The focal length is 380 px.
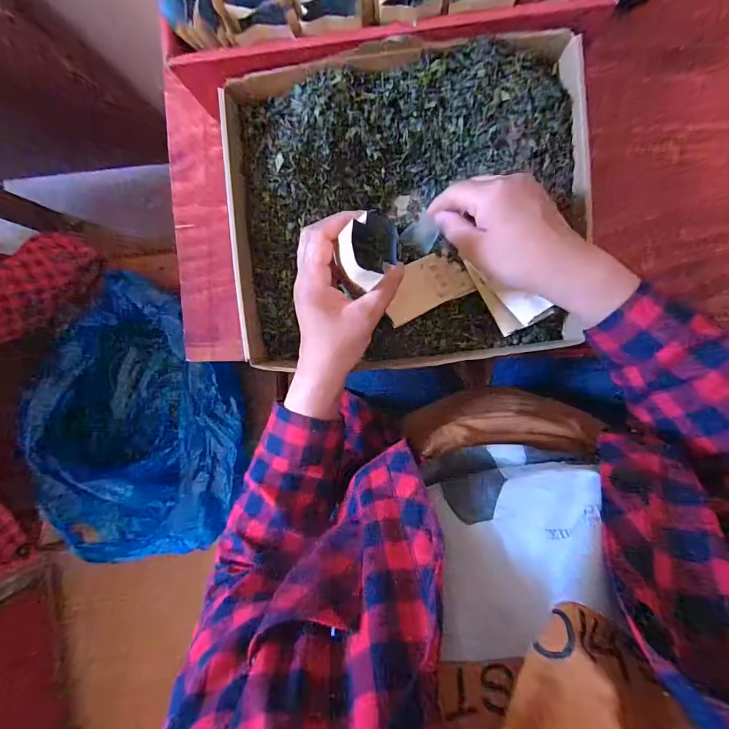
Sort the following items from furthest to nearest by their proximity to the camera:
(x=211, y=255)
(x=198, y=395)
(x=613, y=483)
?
(x=198, y=395), (x=211, y=255), (x=613, y=483)

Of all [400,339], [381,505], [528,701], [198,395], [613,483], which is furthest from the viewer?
[198,395]

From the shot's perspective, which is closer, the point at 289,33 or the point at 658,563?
the point at 658,563

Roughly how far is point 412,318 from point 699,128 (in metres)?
0.347

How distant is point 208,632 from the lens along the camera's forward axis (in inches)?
10.79

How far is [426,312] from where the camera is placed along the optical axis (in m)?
0.385

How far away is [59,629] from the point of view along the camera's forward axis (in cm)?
111.1

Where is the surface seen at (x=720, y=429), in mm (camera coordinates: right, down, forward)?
(244, 45, 261)

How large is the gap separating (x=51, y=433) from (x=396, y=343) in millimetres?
502

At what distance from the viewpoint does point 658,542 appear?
0.203 metres

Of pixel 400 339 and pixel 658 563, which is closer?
pixel 658 563

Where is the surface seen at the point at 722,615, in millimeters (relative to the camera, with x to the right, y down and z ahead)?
(157, 110, 167)

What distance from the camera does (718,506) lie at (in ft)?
0.737

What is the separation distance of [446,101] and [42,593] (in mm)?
1523

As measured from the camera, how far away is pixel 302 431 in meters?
0.328

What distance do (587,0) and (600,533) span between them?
40.5 cm

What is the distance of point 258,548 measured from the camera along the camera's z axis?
0.329 m

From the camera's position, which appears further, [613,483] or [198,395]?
[198,395]

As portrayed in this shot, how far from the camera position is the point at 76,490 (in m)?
0.524

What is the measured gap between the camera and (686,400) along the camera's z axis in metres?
0.273

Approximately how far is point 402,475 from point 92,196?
1.317 metres

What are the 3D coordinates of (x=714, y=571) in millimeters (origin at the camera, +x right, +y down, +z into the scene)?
(169, 100, 184)

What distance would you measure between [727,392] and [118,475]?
67.3 cm
